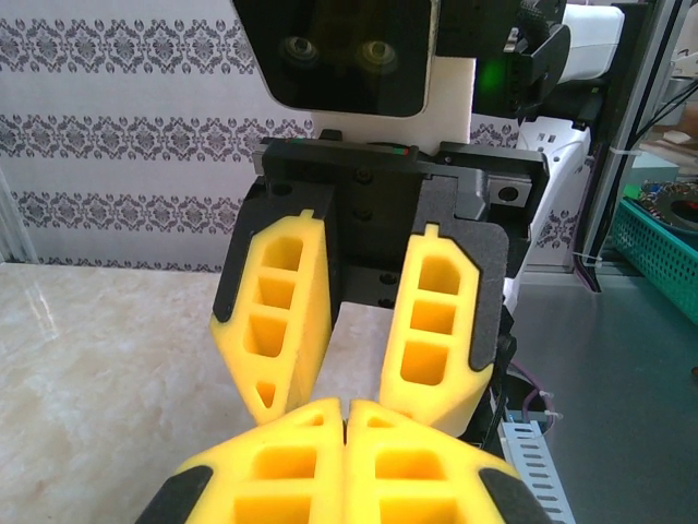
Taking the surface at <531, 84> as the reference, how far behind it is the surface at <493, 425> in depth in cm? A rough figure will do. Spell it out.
Eighteen centimetres

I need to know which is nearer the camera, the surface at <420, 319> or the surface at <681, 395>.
The surface at <420, 319>

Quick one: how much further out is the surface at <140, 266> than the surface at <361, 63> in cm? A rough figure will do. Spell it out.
Seventy-two centimetres

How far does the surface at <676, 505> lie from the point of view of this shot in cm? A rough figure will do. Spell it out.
Thirty-eight centimetres

